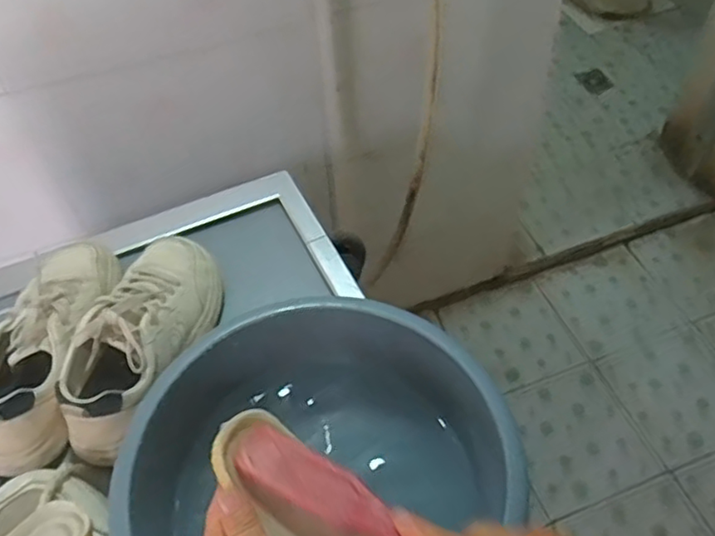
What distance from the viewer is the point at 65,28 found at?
88.0 cm

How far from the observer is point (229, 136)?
1100 mm

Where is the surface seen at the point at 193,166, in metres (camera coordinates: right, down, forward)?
(-0.294, -0.182, 1.113)

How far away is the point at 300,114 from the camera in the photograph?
108.6 centimetres

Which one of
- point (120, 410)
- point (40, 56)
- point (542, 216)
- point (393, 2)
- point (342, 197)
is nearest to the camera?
point (120, 410)

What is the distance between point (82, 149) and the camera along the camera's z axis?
3.335 ft

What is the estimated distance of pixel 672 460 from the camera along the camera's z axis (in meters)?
1.39

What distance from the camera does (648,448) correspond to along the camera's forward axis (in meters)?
1.41

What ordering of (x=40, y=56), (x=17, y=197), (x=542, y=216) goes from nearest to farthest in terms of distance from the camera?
(x=40, y=56), (x=17, y=197), (x=542, y=216)

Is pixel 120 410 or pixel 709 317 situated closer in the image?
pixel 120 410

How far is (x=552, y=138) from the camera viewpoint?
6.393 ft

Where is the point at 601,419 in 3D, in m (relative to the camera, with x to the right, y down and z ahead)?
(0.563, 0.349, 1.444)

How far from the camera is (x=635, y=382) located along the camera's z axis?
5.003ft

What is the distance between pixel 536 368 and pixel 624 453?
0.29 m

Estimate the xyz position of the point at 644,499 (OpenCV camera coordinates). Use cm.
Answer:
(61.2, 49.3, 133.5)

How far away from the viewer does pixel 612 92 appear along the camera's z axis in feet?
7.62

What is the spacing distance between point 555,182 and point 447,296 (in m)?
0.55

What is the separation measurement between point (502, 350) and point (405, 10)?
0.89 meters

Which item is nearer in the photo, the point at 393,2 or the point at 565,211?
the point at 393,2

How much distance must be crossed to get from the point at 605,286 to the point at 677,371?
0.904 ft

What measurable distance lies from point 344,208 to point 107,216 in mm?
458

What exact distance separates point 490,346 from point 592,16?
5.662ft

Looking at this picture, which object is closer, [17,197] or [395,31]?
[17,197]
